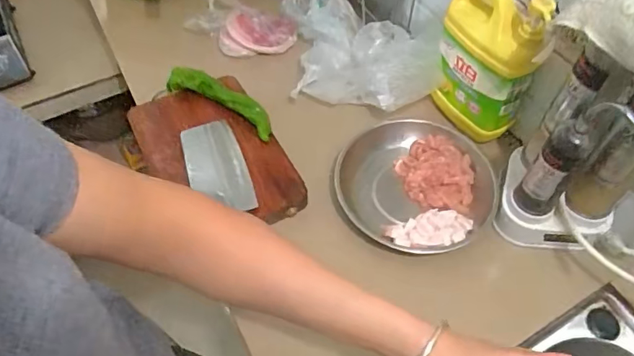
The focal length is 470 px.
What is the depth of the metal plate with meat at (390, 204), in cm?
69.7
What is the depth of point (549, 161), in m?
0.546
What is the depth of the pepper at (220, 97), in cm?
74.0
